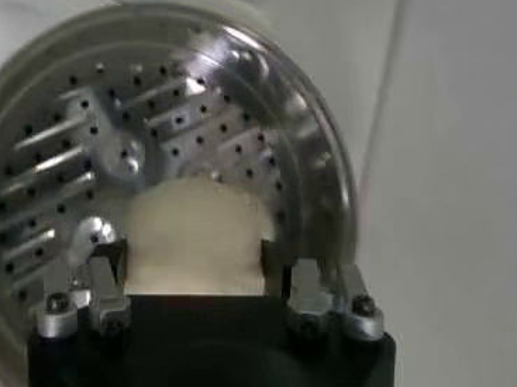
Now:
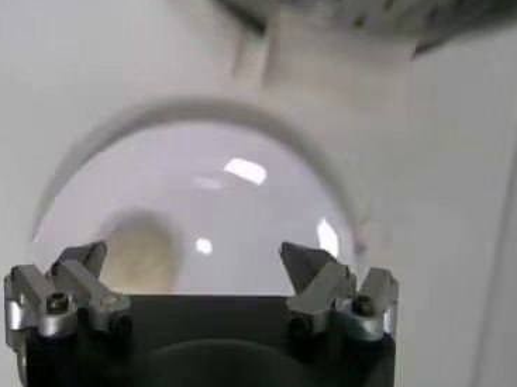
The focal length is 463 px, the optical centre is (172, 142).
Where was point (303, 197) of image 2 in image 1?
out of view
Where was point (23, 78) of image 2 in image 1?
out of view
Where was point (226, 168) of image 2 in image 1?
out of view
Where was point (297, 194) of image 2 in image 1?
out of view
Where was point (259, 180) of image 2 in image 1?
out of view
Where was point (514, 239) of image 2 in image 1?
out of view
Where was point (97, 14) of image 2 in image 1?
out of view
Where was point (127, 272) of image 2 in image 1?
out of view
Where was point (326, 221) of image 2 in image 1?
out of view
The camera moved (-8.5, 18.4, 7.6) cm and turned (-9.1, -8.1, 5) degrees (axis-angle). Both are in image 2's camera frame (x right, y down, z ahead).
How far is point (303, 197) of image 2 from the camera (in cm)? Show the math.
In image 1: out of view, so can't triangulate
Estimated depth ~ 46.0 cm
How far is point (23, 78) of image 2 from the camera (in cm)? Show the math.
In image 1: out of view, so can't triangulate
Estimated depth ~ 43.8 cm
